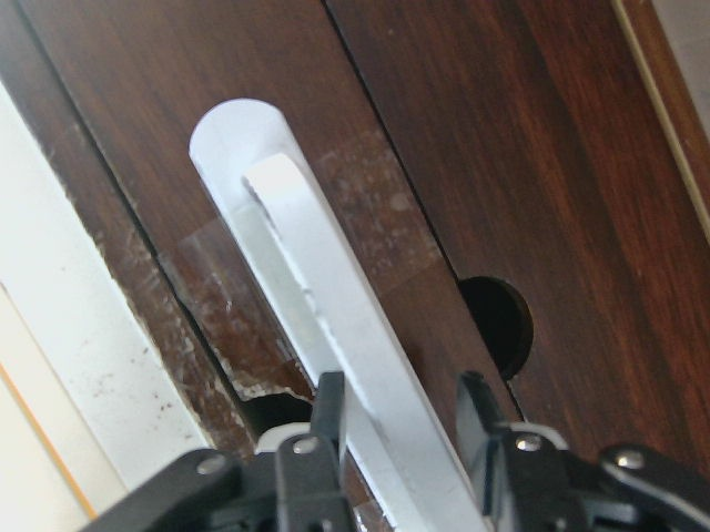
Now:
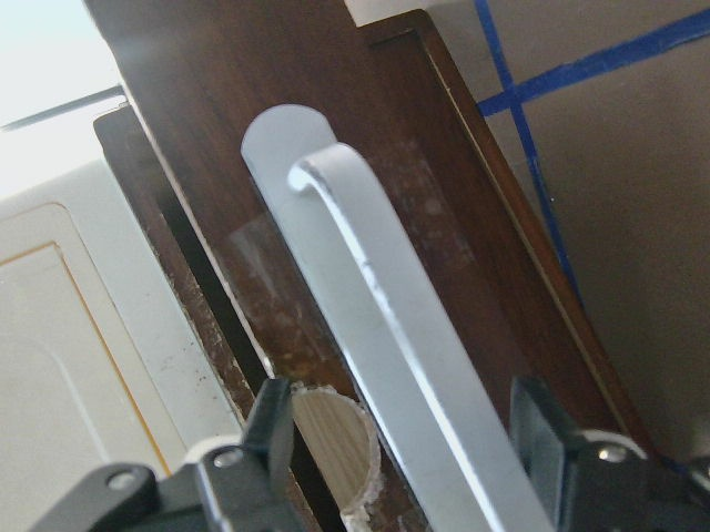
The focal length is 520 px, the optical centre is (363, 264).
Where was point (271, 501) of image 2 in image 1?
on the gripper
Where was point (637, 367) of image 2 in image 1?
out of view
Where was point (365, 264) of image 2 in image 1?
moved
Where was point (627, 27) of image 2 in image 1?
out of view
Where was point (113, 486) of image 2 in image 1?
on the gripper
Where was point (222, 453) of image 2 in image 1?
on the gripper
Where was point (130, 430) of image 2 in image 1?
[49, 494]
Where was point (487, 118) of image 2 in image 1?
out of view
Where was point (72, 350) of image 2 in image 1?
out of view
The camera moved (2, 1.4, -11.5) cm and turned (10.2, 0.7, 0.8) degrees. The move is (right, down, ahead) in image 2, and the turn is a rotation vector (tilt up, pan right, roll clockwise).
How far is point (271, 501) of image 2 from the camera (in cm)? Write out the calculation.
Match in image 1: it moves with the camera, so can't triangulate
Depth by eye ≈ 8.2 cm
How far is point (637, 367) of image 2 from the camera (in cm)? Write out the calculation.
Match in image 1: out of view, so can't triangulate
Depth by eye ≈ 30.0 cm
